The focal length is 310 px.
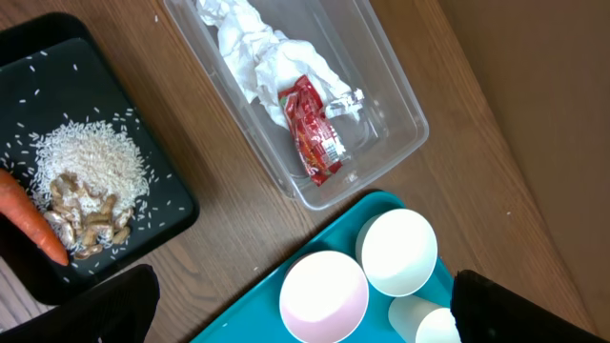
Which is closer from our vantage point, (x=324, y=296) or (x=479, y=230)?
(x=324, y=296)

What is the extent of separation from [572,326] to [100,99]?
1.441ft

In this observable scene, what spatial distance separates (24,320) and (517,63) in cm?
71.7

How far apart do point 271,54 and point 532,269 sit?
590 mm

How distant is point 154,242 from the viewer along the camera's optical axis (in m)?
0.38

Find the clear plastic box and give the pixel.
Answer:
[391,95]

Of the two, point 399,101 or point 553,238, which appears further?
point 553,238

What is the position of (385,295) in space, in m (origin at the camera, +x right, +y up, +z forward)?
(0.122, -0.189, 0.472)

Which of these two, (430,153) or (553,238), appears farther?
(553,238)

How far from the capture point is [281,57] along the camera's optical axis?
1.229 ft

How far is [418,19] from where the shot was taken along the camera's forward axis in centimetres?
50.2

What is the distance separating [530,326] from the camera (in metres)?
0.06

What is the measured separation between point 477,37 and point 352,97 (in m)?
0.26

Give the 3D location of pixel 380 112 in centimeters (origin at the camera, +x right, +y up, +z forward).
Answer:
(11.0, 8.8, 45.6)

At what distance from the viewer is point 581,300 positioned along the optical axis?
592 millimetres

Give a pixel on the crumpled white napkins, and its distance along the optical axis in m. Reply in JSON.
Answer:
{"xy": [254, 48], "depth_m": 0.373}

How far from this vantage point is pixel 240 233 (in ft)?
1.35

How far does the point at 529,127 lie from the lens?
0.49 m

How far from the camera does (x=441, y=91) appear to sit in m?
0.51

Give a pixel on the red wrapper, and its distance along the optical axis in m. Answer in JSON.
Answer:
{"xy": [313, 129], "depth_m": 0.399}
